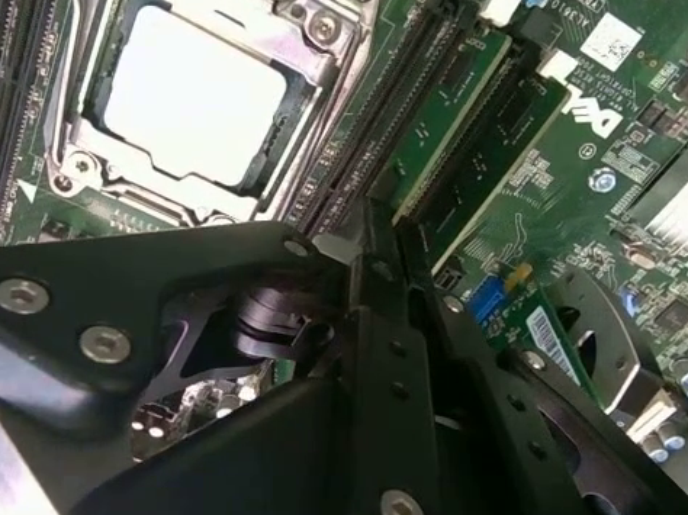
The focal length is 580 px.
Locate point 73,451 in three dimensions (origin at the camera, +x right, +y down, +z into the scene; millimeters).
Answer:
(-34, 24, 70)

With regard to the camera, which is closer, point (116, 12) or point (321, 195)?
point (116, 12)

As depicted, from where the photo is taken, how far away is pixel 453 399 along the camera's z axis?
10.4 cm

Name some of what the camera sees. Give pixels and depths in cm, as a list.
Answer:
- processor (192, 102): 16.1 cm

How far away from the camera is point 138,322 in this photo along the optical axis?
0.08 metres

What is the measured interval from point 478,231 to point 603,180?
0.04 m

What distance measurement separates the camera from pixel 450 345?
0.11 m

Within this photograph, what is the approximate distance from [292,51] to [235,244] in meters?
0.07

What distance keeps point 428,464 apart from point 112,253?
0.06 m

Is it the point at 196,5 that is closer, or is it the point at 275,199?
the point at 196,5

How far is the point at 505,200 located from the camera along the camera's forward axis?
18.5cm

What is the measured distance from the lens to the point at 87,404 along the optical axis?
0.07 meters

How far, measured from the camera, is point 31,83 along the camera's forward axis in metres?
0.16

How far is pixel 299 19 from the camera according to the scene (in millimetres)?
151

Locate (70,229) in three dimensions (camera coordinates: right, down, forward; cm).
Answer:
(-9.2, -0.9, 19.1)

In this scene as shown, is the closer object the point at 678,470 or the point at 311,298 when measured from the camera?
the point at 311,298

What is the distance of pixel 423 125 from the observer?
0.17 meters

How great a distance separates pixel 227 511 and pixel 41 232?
156 mm
